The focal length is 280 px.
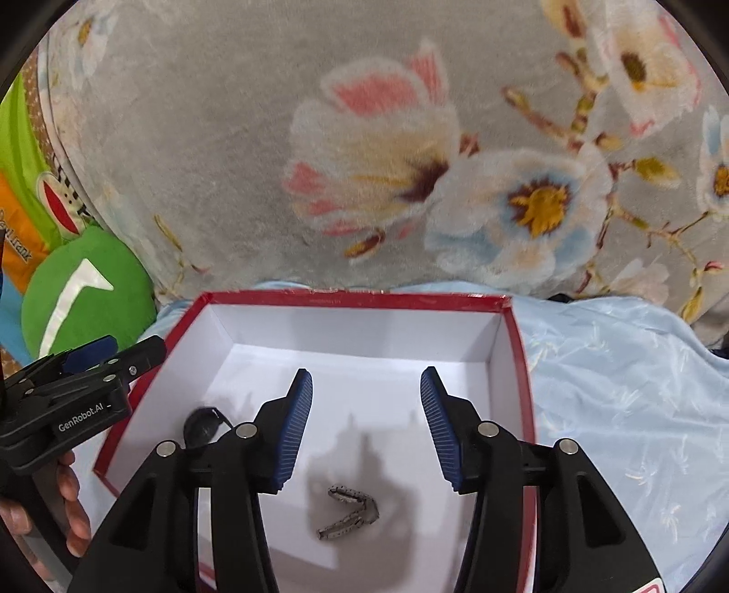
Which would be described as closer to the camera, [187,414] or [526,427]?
[526,427]

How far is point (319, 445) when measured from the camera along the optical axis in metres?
0.23

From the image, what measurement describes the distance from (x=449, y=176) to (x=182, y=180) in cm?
30.5

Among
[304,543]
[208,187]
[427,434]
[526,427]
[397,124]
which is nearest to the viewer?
[526,427]

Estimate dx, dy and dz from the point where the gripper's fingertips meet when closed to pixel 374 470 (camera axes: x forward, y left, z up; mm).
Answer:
(79, -6, -100)

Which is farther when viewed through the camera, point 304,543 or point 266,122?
point 266,122

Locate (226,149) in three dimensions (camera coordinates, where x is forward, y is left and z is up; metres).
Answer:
(0.236, 0.146, 0.164)

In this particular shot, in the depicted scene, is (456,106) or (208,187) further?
(208,187)

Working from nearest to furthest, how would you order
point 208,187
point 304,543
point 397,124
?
point 304,543 → point 397,124 → point 208,187

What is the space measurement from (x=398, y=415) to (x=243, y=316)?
7.84 inches

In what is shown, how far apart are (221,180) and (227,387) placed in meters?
0.24

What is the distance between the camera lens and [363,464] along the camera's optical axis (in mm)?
214

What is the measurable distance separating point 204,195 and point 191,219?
0.05 metres

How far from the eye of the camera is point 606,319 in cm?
25.6

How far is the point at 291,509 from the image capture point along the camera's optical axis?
0.19m

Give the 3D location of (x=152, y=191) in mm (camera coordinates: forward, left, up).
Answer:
(277, 288, 156)

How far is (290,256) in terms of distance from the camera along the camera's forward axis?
348 millimetres

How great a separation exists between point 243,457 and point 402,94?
0.820 ft

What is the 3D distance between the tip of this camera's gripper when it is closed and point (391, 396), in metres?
0.14

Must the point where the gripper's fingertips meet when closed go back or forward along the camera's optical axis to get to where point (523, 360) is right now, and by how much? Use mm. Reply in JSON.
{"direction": "forward", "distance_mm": 37}

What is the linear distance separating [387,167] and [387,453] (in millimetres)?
254

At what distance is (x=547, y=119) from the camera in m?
0.16

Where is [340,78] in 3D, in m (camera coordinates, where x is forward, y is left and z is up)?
(0.174, 0.021, 0.186)

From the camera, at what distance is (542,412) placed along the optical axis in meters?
0.22

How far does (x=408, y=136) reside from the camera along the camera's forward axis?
8.26 inches

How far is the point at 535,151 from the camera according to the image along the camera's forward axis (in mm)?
191

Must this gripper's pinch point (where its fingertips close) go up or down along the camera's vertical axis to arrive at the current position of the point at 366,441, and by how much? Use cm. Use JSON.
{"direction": "down", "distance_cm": 8.2}
